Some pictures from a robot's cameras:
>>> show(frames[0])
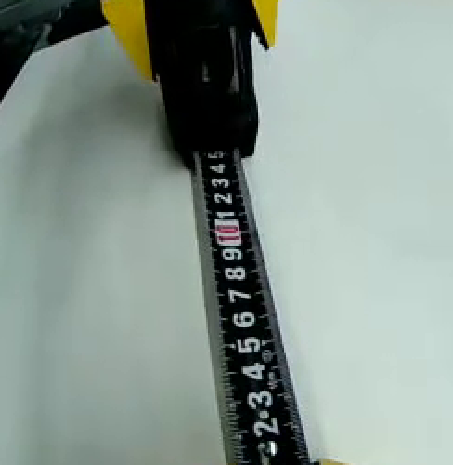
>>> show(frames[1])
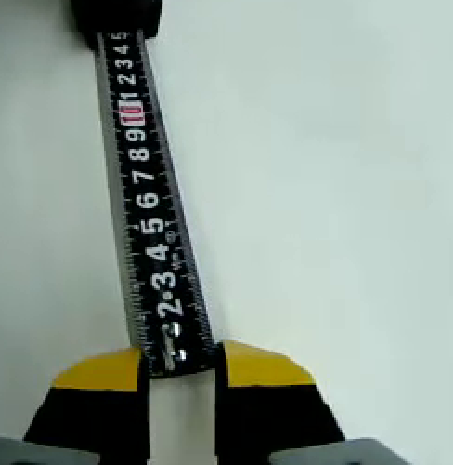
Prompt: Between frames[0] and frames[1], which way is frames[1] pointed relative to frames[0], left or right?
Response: right

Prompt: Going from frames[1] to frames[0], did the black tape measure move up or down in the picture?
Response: down

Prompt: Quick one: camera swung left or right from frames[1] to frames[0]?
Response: left

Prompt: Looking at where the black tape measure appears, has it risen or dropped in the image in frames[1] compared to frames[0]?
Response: risen

